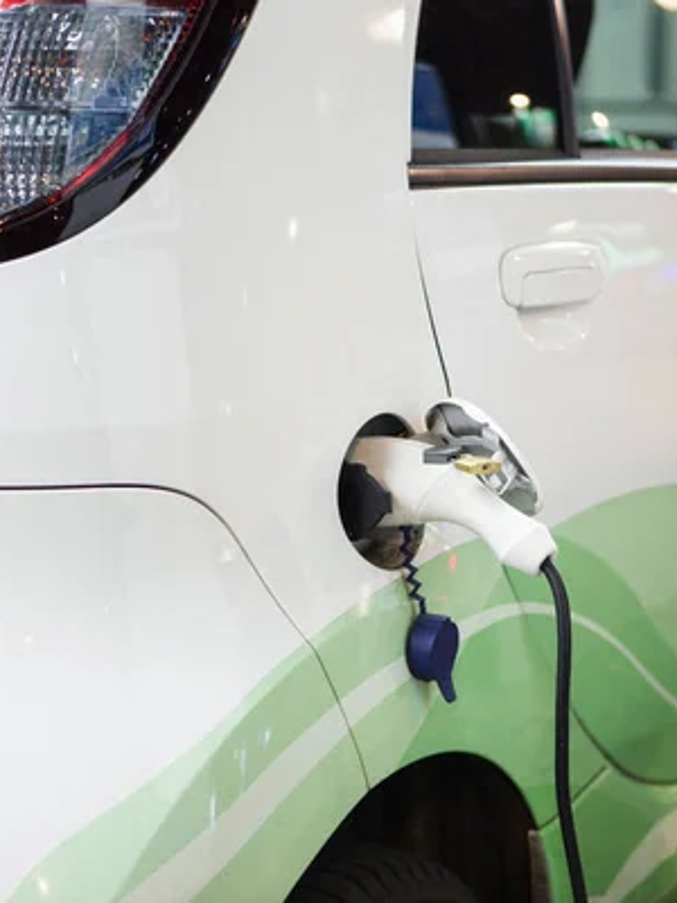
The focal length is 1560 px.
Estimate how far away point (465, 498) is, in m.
1.385
